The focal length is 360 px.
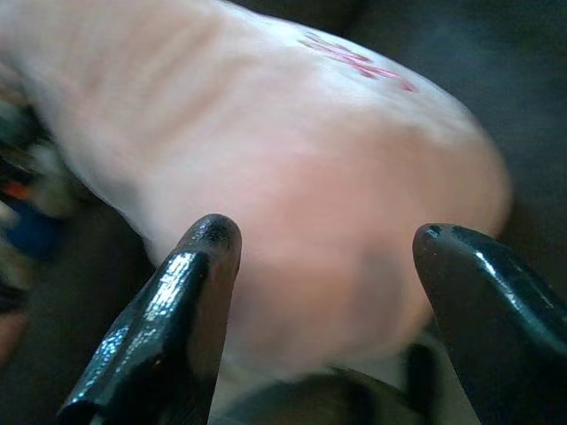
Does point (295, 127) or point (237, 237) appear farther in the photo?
point (295, 127)

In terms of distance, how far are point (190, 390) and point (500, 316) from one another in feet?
0.191

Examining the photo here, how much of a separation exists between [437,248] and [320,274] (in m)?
0.041

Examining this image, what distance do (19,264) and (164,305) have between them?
1.092 meters

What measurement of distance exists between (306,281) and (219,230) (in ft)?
0.136

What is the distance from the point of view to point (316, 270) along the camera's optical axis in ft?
0.392

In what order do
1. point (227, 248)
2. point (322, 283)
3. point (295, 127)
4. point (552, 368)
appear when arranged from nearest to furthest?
point (552, 368), point (227, 248), point (322, 283), point (295, 127)

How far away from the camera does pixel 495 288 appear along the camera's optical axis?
68 millimetres

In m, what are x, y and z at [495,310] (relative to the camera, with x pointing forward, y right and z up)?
(0.068, 0.040, -0.020)

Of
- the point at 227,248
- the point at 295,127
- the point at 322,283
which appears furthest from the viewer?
the point at 295,127

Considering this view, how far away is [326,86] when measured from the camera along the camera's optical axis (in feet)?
0.582

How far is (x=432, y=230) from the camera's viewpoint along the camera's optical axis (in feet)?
0.315

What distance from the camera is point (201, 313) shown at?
0.065m

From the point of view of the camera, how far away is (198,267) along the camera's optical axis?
0.069 metres

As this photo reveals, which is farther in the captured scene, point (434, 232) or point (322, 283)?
point (322, 283)

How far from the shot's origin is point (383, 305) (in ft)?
0.397

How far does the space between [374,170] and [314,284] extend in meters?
0.052

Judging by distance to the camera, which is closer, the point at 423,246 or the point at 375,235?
the point at 423,246

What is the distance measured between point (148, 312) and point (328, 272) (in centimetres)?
6.9

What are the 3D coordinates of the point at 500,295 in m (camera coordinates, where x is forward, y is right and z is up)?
(0.067, 0.040, -0.017)

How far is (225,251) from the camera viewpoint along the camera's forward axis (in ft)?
0.269

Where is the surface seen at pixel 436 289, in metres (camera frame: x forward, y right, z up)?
(0.092, 0.039, -0.021)

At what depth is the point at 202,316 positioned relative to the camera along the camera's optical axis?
0.066 m
